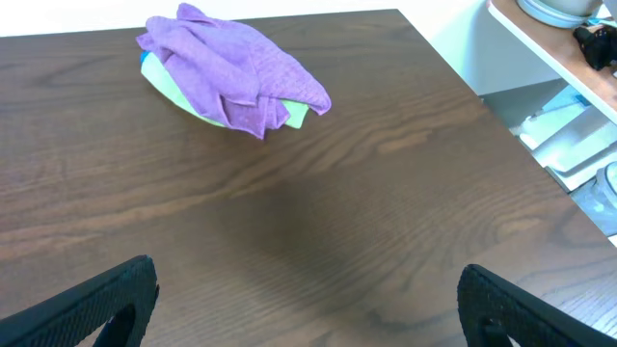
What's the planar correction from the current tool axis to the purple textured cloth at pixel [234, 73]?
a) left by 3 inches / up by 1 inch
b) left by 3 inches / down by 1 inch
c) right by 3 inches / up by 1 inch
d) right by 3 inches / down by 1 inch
a)
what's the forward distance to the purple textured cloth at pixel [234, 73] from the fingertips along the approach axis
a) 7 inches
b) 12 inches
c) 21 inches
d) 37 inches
b)
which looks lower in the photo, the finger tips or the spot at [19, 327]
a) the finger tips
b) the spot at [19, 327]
b)
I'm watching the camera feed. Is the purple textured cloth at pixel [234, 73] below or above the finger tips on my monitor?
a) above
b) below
a)
